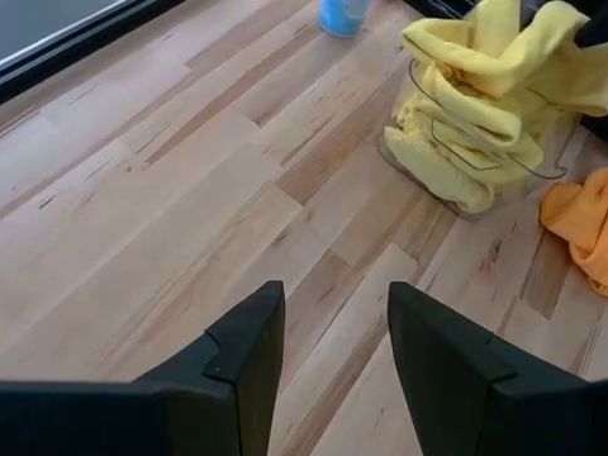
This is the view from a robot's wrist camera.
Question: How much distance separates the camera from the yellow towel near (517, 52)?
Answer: 35.9 cm.

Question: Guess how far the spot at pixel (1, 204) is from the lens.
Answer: 34.1 cm.

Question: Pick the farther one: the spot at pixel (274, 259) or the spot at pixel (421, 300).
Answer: The spot at pixel (274, 259).

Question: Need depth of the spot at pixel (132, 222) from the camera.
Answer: 36.0 cm.

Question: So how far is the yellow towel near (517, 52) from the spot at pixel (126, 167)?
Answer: 36.8 cm.

